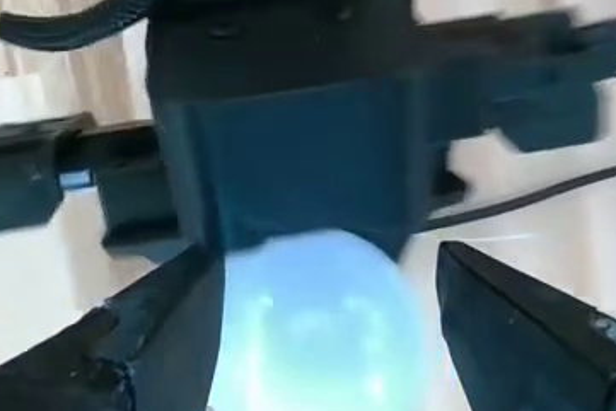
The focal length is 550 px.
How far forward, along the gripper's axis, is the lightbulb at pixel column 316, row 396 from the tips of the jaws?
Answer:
1.2 cm
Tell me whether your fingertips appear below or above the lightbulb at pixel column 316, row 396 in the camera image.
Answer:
above
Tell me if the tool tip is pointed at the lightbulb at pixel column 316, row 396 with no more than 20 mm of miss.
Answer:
no
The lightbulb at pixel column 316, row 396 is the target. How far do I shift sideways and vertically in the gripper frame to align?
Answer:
left 0.1 cm, then down 4.5 cm
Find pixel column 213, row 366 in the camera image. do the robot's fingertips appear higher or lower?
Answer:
higher
